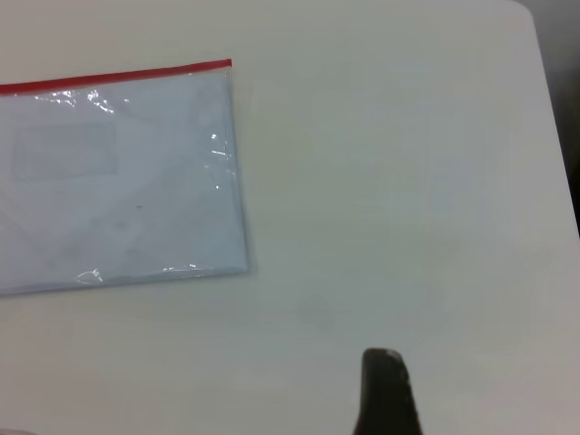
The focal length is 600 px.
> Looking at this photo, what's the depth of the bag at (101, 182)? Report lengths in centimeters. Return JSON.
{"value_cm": 54.5}
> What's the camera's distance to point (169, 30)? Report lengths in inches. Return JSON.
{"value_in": 25.8}
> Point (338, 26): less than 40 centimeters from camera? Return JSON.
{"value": false}
